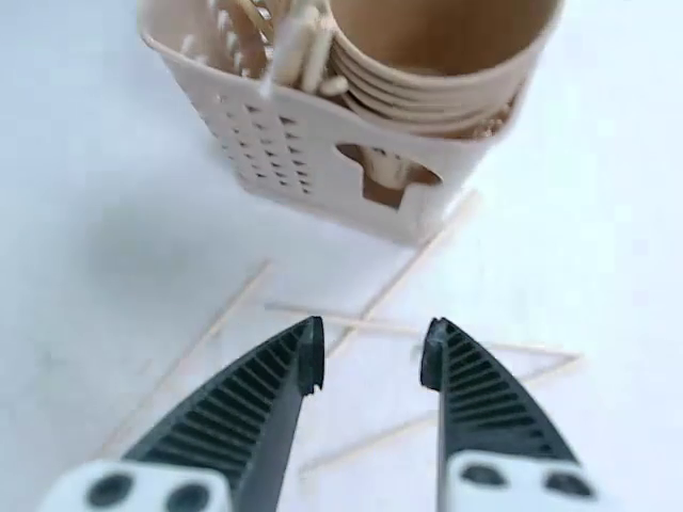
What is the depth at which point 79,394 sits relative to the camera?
0.30 metres

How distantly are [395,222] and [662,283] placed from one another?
0.582 ft

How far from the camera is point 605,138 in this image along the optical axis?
1.083 ft

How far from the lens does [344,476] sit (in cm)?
29.0

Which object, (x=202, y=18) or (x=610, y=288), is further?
(x=610, y=288)

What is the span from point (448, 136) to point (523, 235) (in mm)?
168

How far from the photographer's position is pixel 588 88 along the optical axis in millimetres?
338

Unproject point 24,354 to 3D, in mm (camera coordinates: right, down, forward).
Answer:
(-209, 63, 307)

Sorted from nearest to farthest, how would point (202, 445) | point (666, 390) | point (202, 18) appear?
point (202, 445), point (202, 18), point (666, 390)

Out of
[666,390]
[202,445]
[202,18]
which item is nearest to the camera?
[202,445]

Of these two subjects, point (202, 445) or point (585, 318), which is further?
point (585, 318)

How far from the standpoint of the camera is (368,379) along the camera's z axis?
11.81 inches

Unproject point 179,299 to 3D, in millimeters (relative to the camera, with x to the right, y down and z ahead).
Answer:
(-111, 28, 312)

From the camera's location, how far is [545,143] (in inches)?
12.99

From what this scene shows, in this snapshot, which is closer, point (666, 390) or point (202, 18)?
point (202, 18)

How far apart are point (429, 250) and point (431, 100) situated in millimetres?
173

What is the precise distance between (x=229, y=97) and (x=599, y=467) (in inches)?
11.37

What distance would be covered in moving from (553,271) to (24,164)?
0.36m

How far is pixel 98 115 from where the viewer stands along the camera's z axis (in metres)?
0.34

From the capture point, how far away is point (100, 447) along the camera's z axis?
0.969ft

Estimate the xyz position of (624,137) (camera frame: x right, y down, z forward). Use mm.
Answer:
(187, -82, 330)

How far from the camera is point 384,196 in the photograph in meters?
0.25

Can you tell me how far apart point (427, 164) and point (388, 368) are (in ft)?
0.50
